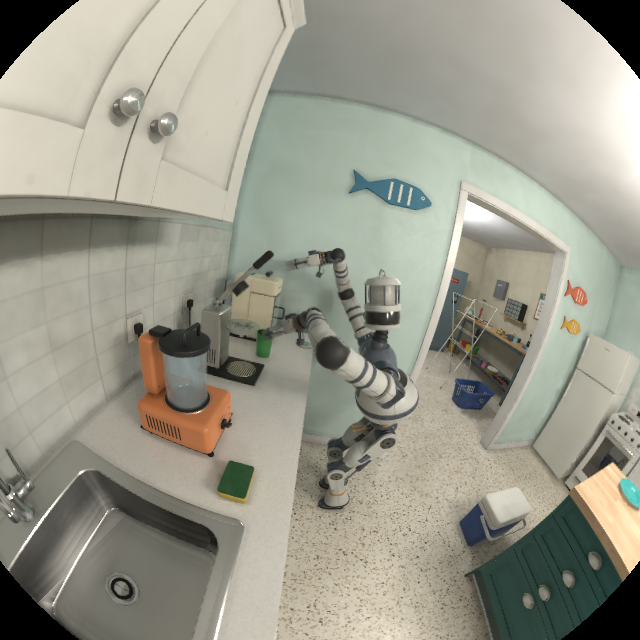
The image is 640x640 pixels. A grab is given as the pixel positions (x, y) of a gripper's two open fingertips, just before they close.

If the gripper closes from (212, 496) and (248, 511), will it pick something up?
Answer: No

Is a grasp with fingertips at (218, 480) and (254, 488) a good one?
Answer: Yes

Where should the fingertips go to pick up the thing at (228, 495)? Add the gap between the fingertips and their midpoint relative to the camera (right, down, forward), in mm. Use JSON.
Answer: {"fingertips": [[219, 478], [254, 488]], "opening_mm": 86, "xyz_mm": [-190, 374, 440]}

